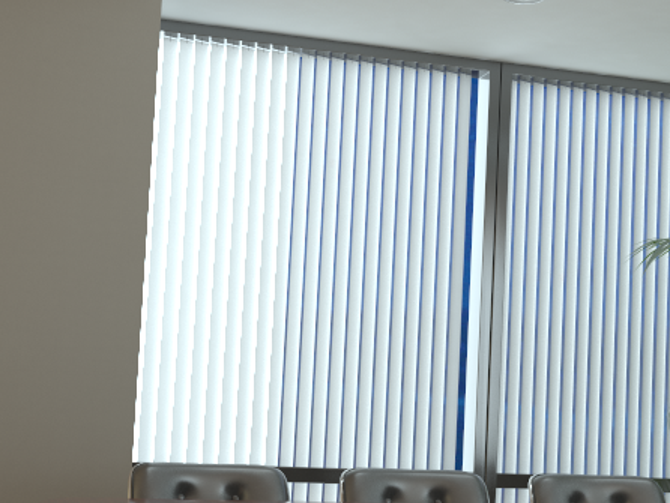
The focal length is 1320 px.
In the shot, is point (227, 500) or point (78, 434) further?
point (78, 434)

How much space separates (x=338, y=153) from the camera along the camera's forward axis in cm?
717

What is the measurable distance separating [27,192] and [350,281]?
1.87 metres

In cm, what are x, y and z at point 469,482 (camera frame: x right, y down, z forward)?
(57, 98, 559)

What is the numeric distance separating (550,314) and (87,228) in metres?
2.74

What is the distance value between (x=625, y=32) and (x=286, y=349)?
2.40 meters

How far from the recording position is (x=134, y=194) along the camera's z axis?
6103 mm

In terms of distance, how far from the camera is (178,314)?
6.91 meters

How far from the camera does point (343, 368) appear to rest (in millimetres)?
7089

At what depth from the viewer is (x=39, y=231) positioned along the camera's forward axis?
19.6ft

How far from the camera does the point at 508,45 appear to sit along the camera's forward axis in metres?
6.99

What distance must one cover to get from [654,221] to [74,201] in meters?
3.39

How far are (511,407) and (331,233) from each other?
1386 mm

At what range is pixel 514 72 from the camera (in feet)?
24.1

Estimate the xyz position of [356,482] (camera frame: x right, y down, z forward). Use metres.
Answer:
(0.09, 0.96, 5.47)

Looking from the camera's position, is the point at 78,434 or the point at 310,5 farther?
the point at 310,5

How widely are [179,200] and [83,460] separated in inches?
62.3

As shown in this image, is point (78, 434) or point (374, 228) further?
point (374, 228)

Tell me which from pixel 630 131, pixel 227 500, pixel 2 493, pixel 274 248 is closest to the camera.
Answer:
pixel 227 500

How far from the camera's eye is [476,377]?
7117 mm

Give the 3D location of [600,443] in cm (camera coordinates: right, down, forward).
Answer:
(150, 109, 741)

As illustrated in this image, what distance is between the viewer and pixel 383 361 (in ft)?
23.3

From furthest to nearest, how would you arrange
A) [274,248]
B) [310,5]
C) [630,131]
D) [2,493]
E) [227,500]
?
[630,131] → [274,248] → [310,5] → [2,493] → [227,500]
